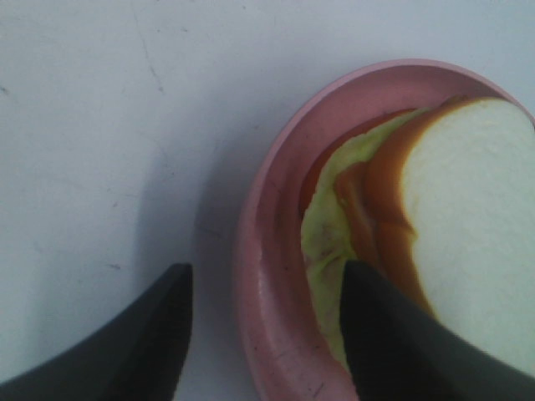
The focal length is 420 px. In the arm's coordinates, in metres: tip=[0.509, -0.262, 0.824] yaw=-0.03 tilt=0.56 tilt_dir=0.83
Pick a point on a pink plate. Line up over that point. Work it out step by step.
Pink plate: at (292, 365)
Where the gripper would land: (201, 261)
Gap right in the image ≈ 0.041 m
Gap up in the image ≈ -0.048 m
Image right, in the arm's axes = (cos(yaw), sin(yaw)) = (cos(-0.03), sin(-0.03)) = (1.000, -0.030)
Image up, in the arm's axes = (-sin(yaw), cos(yaw)) = (0.030, 1.000)
Move = gap right × image right + gap up × image up = 0.041 × (1.000, -0.030) + (-0.048) × (0.030, 1.000) = (0.040, -0.049) m
Target = tip + move = (0.509, -0.262) + (0.040, -0.049) = (0.549, -0.311) m
Length of the move = √(0.040² + (-0.049)²) = 0.063 m
Lined up before moving (within 0.02 m)? 0.063 ≥ 0.02, so no
